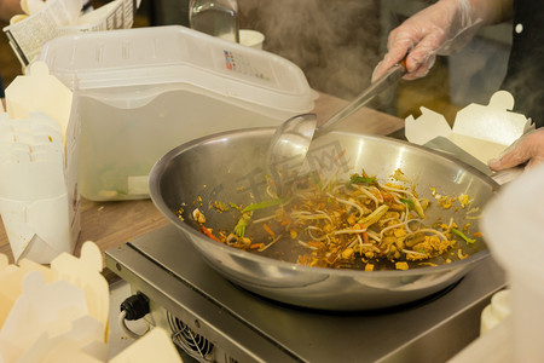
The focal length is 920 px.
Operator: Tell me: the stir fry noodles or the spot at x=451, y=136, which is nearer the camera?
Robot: stir fry noodles
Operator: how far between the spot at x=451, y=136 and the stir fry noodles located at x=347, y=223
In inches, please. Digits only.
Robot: 12.2
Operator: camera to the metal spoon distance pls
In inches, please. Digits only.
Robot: 42.4
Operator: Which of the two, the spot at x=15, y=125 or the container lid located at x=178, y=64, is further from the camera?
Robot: container lid located at x=178, y=64
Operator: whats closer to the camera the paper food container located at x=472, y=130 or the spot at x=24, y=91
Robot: spot at x=24, y=91
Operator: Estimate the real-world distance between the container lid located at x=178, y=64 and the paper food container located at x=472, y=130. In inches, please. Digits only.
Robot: 16.3
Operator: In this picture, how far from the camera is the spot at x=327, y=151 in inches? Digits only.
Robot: 43.0
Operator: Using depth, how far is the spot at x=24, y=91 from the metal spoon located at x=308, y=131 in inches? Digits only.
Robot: 12.8
